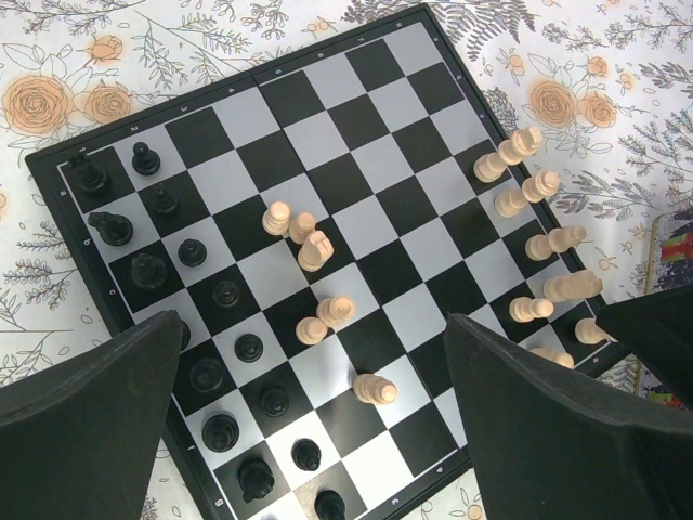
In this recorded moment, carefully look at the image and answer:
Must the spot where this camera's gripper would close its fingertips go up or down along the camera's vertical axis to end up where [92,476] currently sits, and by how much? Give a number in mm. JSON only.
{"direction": "down", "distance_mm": 22}

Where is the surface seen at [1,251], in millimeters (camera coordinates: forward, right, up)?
(253, -197, 5)

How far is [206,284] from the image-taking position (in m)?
0.260

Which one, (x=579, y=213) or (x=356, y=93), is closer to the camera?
(x=356, y=93)

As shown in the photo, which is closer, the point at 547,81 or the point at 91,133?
the point at 91,133

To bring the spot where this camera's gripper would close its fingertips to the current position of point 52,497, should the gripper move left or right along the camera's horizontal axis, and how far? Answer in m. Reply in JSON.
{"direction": "left", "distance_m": 0.039}

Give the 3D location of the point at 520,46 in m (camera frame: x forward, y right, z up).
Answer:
(0.368, 0.134, 0.166)

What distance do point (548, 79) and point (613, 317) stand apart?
0.198 m

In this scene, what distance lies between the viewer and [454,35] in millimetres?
355

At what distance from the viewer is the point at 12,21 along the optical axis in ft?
0.917

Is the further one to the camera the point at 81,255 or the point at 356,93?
the point at 356,93

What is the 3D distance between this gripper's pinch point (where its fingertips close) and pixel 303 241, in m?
0.126

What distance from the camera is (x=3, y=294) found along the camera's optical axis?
249 millimetres

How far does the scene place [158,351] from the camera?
125mm

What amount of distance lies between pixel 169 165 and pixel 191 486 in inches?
7.06

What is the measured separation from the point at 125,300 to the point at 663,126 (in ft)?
1.377

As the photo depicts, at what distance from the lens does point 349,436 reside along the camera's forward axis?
263mm

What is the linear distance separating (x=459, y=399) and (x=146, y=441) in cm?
8.7

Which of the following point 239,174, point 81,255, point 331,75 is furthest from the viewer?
point 331,75

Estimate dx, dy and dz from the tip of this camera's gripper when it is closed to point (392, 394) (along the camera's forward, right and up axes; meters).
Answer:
(0.083, 0.033, -0.046)

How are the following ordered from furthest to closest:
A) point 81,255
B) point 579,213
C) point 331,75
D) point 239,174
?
1. point 579,213
2. point 331,75
3. point 239,174
4. point 81,255

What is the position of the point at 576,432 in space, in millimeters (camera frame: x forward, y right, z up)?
(76, 37, -28)

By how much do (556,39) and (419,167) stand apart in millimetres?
179

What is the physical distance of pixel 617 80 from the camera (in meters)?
0.384

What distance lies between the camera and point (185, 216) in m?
0.265

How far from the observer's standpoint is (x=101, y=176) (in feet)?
0.824

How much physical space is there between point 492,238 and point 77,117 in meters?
0.272
